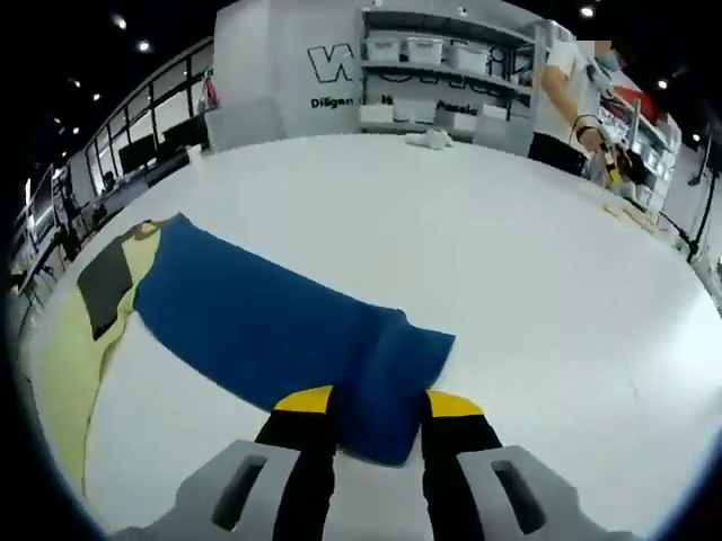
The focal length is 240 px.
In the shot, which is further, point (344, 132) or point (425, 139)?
point (344, 132)

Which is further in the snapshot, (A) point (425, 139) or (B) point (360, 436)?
(A) point (425, 139)

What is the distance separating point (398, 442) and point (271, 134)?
1.46 m

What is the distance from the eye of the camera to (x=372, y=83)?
1778 millimetres

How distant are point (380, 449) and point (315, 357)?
6.9 centimetres

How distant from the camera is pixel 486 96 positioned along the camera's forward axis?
1723 mm

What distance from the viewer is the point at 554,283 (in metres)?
0.19

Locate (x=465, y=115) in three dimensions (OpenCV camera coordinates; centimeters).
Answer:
(77.4, -142.7, 156.3)

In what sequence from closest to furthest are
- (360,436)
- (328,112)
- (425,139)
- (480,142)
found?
1. (360,436)
2. (425,139)
3. (480,142)
4. (328,112)

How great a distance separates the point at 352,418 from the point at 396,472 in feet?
0.12

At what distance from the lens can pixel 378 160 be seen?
480 mm

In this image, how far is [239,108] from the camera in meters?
0.90

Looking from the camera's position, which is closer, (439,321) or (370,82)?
(439,321)

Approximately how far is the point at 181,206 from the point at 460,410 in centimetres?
55.1

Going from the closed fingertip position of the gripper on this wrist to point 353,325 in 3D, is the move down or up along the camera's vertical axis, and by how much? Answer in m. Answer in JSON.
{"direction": "up", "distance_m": 0.026}

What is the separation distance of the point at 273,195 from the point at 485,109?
6.754 feet

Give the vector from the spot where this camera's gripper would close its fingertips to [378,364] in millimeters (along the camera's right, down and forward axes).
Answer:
(-9, -9, 3)

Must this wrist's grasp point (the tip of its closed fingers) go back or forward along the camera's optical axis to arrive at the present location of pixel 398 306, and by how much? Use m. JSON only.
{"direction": "forward", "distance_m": 0.046}

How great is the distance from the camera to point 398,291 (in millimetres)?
185

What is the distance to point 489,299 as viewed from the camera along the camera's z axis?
0.586ft

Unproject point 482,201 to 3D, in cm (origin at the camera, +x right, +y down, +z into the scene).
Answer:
(16.7, -12.6, 32.9)

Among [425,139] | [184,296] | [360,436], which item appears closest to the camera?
[360,436]

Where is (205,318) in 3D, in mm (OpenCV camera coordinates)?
(-137, 29, 158)

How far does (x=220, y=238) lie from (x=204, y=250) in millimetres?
28

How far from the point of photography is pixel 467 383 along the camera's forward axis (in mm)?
127

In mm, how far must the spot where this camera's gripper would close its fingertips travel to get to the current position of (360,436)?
39

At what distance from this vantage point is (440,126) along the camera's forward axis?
165.7 cm
